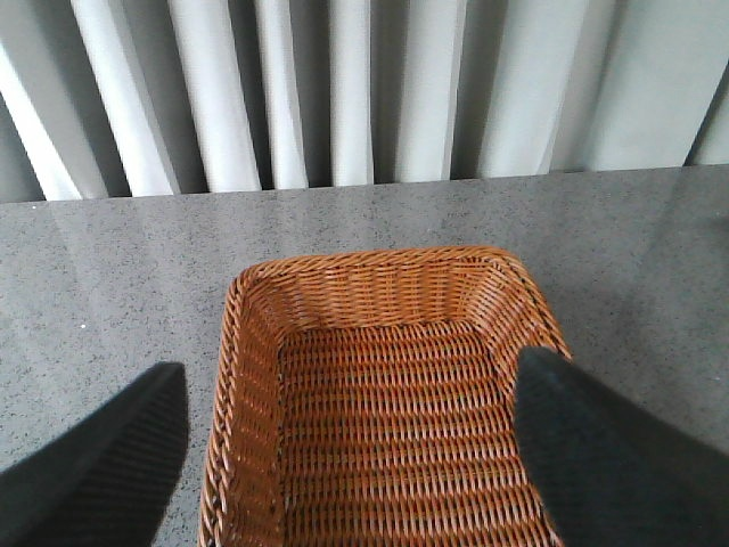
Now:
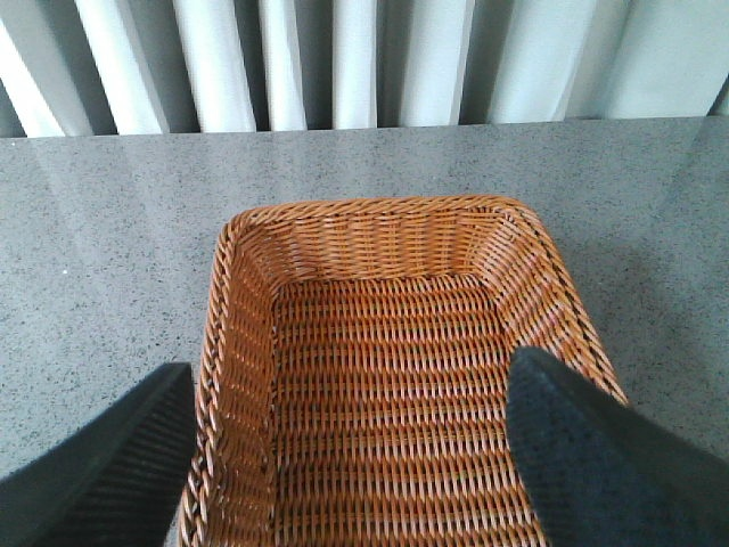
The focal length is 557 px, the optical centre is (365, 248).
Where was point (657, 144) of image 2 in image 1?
[637, 194]
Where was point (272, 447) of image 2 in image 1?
[280, 488]
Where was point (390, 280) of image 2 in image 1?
[388, 328]
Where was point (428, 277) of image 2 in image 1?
[424, 324]
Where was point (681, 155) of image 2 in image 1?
[660, 204]
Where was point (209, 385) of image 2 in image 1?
[221, 429]
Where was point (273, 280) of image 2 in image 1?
[279, 330]
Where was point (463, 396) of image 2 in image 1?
[459, 436]
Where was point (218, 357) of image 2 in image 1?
[229, 402]
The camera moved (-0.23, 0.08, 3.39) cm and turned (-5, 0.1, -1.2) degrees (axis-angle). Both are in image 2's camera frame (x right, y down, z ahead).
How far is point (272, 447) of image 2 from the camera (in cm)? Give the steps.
Same point in image 1: (280, 488)
Lens distortion: small
With the camera's turn undone = (280, 488) rotated by (5, -0.1, 1.2) degrees = (277, 431)
Disparity in y = 431 − 447 = -16 px
Pixels from centre = 431 − 248 = 183 px
Depth = (focal length × move down − pixels from centre × move ahead) / disparity = (557 × 0.08 − 183 × 3.39) / (-16) = (44.56 − 620.37) / (-16) = -575.81 / (-16) = 36.0 cm
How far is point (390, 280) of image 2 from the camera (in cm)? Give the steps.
Same point in image 1: (388, 328)
Lens distortion: small
With the camera's turn undone = (388, 328) rotated by (5, -0.1, 1.2) degrees = (386, 279)
Disparity in x = 386 − 390 = -4 px, too small to triangulate
Estimated depth ≈ 45.6 cm
